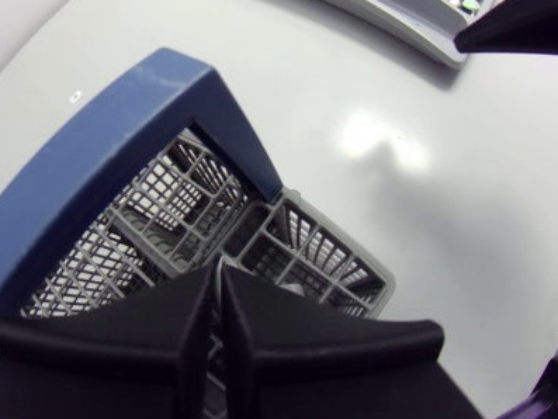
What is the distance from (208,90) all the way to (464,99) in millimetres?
317

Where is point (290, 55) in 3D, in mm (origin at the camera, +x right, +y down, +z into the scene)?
(17, -160, 308)

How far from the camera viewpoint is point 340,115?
28.3cm

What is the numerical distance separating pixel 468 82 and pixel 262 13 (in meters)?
0.253

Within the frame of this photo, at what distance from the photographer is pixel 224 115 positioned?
0.069m

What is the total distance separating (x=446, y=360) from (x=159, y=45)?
0.446 meters

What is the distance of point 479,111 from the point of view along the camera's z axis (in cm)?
27.3

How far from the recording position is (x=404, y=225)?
0.251 m

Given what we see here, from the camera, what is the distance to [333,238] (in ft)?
0.414

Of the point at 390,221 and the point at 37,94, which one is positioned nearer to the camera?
the point at 390,221

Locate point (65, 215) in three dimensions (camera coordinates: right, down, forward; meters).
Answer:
(-0.034, 0.001, 0.043)

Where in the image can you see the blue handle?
[61,201]

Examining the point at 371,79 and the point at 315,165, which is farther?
the point at 371,79

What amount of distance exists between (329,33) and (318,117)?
116 millimetres

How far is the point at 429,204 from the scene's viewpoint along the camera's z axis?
253 mm

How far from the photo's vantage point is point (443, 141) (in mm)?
268

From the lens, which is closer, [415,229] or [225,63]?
[415,229]

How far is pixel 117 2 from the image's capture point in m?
0.380
